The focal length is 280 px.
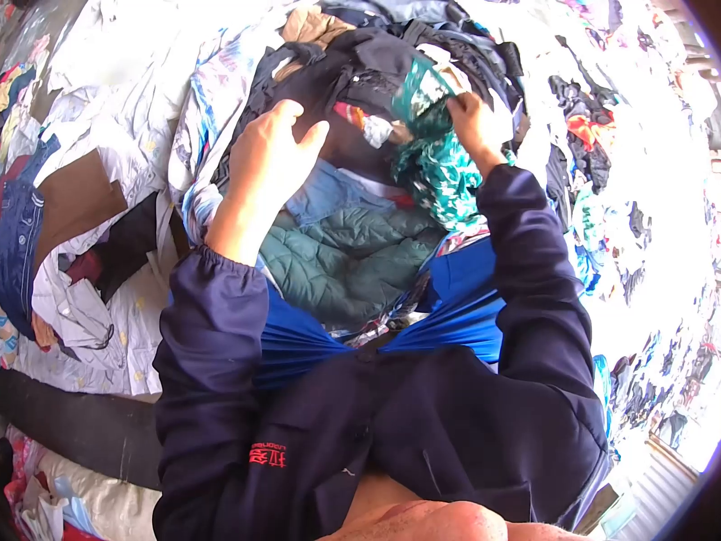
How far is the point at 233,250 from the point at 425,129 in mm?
451

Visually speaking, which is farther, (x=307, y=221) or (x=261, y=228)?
(x=307, y=221)

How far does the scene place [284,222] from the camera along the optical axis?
695 mm

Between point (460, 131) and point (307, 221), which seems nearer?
point (460, 131)

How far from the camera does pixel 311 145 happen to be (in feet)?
0.906

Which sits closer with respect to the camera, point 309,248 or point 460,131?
point 460,131

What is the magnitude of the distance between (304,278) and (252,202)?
0.362 metres

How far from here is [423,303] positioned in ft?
2.403

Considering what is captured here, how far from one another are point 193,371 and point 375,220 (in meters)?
0.602

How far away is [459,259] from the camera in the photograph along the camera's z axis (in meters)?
0.567

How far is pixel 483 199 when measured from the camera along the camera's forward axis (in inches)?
16.00

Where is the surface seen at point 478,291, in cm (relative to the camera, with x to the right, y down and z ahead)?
(21.7, 4.0, 47.7)

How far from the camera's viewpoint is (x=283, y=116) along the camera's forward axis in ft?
0.815

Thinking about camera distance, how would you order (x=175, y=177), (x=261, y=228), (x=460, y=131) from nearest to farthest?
(x=261, y=228), (x=460, y=131), (x=175, y=177)

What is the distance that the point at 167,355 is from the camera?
24.5 centimetres

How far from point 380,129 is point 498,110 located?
36.5 centimetres

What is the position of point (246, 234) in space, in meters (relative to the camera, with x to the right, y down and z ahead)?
(-0.110, -0.034, 0.251)

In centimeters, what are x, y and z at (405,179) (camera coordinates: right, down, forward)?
(11.8, -23.1, 67.5)

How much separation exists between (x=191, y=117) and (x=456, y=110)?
670mm

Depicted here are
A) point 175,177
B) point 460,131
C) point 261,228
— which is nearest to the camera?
point 261,228

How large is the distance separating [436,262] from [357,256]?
0.766 feet

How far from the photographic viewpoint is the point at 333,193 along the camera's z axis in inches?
27.83

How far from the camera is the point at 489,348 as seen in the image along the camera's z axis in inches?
17.41
